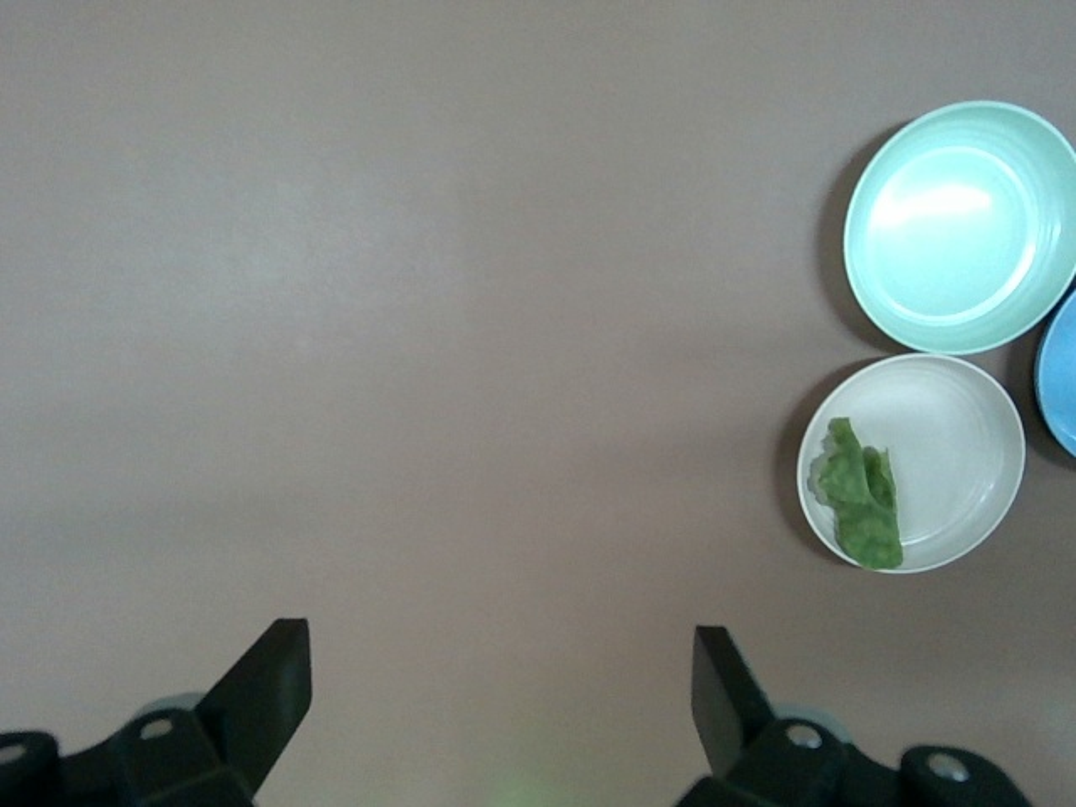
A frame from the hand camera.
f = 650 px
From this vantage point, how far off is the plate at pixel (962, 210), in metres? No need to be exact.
approx. 0.54 m
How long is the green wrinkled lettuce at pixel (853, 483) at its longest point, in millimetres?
approx. 131 mm
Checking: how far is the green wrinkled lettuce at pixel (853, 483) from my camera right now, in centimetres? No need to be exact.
approx. 55 cm
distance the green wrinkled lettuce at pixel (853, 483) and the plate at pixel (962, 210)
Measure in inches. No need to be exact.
approx. 10 in
